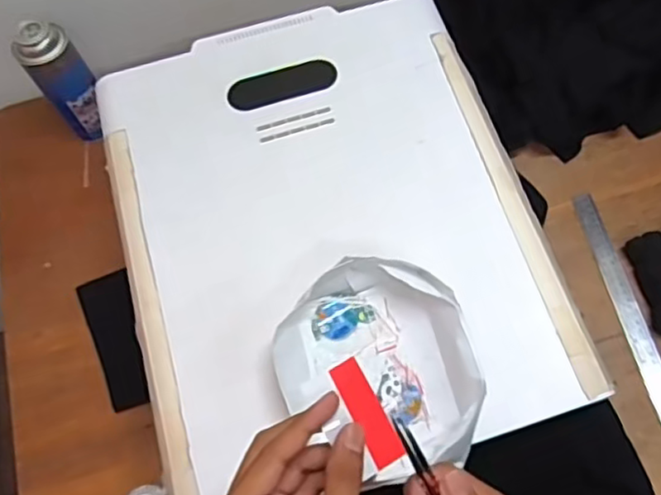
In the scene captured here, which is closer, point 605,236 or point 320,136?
point 320,136

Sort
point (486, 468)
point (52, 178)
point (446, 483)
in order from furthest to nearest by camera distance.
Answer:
point (52, 178), point (486, 468), point (446, 483)

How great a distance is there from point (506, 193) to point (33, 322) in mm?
585

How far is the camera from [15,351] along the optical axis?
78.8 cm

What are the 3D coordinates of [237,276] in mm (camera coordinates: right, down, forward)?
(-89, 28, 630)

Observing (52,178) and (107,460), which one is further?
(52,178)

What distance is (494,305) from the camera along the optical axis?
23.36 inches

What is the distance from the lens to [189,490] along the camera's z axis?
55.6 centimetres

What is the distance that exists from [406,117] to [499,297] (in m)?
0.21

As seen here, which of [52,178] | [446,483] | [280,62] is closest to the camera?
[446,483]

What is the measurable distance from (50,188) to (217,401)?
0.47m

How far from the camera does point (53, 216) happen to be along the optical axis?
0.88 m

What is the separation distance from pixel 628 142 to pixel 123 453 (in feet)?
2.44

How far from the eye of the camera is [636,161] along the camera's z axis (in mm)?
823

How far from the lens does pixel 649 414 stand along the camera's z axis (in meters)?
0.70

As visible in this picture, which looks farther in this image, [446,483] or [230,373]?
[230,373]

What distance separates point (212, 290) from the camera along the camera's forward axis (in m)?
0.63

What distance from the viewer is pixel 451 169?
64.5 cm

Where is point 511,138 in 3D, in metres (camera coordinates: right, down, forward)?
(0.245, -0.147, 0.839)

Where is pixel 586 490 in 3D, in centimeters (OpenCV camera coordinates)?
(26.3, 24.9, 63.5)

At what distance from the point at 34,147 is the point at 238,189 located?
0.43 metres

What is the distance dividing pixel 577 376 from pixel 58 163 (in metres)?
0.74

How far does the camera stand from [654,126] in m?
0.83
